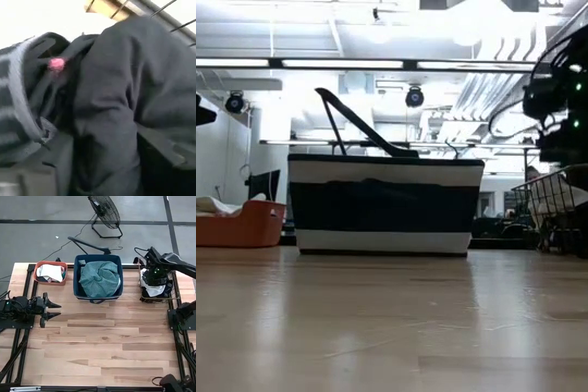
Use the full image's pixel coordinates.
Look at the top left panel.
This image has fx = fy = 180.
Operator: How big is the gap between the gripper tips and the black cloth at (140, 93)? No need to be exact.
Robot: About 0.03 m.
